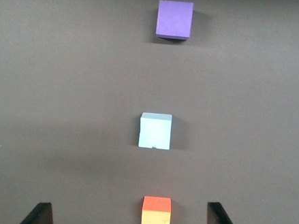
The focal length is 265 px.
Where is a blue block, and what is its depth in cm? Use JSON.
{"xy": [155, 130], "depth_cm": 50.8}
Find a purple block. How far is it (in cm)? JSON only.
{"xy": [174, 19], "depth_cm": 47.5}
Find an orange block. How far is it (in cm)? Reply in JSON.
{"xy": [156, 217], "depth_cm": 55.6}
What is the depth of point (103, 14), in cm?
53.9
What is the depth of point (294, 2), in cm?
50.0
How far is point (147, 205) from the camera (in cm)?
57.7
